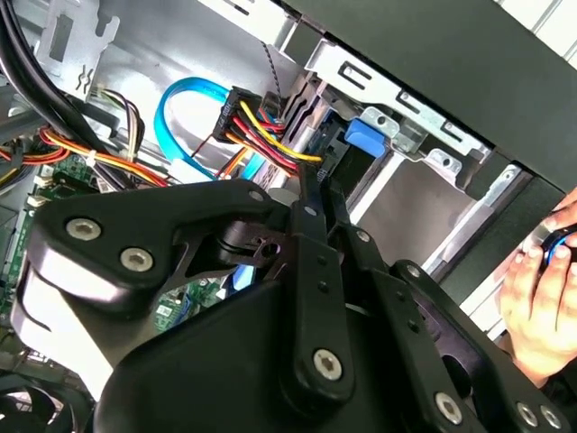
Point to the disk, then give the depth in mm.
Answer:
(366,136), 142 mm

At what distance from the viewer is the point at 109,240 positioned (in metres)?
0.07

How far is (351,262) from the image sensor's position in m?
0.11

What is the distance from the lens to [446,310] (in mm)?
104

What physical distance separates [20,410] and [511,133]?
15.92 inches

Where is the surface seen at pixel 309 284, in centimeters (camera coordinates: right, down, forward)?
(0.5, 1.6, 8.3)

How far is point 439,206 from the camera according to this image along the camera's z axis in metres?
0.20

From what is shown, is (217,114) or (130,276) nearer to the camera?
(130,276)

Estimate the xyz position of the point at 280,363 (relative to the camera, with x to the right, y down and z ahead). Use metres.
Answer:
(-0.001, 0.028, 0.068)

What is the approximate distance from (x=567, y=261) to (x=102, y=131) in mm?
426

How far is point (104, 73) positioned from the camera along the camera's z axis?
0.27 m

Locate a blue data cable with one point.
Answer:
(161, 124)

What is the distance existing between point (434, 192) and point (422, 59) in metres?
0.11

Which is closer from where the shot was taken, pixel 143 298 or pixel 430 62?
pixel 143 298

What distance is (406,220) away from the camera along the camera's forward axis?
0.23m

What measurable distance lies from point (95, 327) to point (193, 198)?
0.04 metres

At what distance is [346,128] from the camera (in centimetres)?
14.9

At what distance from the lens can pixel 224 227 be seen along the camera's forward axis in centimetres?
10.6

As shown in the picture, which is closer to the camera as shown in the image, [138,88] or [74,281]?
[74,281]
